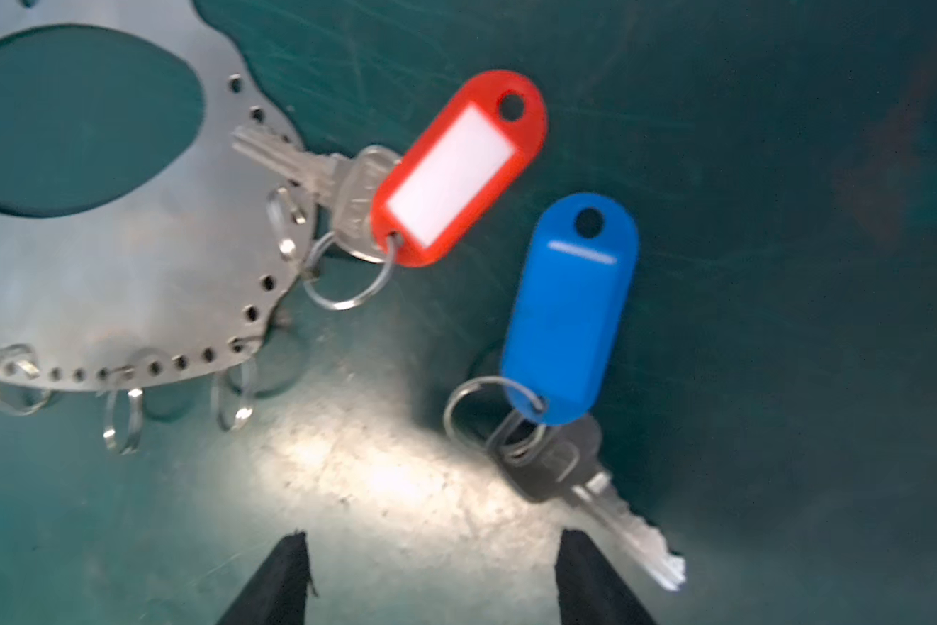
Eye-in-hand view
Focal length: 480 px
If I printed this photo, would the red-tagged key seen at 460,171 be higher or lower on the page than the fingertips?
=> In the photo, the red-tagged key seen at 460,171 appears higher than the fingertips.
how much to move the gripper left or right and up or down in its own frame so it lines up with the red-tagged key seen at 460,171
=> Move the gripper 1 centimeter to the right and 6 centimeters up.
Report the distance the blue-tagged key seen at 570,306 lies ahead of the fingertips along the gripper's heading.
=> About 3 centimeters.
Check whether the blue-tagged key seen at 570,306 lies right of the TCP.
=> yes
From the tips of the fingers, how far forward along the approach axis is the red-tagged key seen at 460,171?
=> 4 centimeters ahead.
